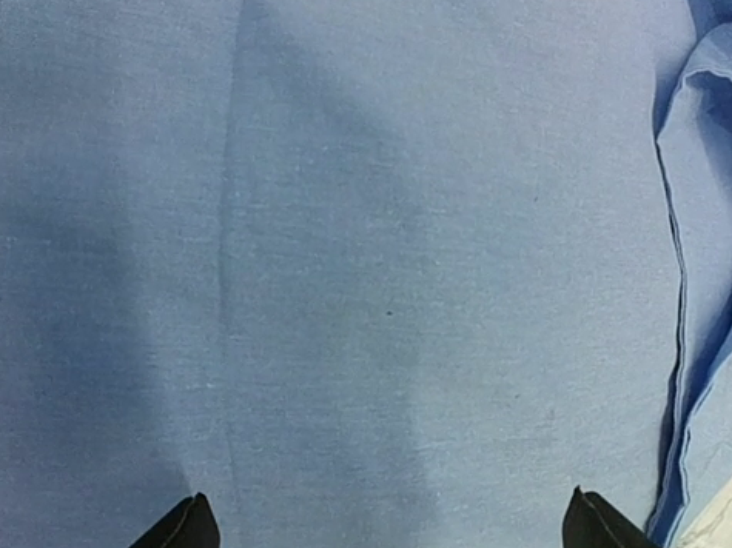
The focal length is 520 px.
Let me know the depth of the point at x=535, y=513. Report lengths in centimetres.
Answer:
The depth is 17.9 centimetres.
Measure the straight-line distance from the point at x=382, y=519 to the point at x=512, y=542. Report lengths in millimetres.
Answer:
My estimate is 64 millimetres.
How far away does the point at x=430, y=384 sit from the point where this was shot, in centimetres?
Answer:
About 15.1 centimetres from the camera.
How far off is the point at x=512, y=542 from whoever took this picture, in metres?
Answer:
The camera is 0.176 metres from the point at x=512, y=542.
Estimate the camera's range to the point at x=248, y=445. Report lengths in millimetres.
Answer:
Close to 128 millimetres.
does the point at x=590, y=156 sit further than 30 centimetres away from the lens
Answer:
No.
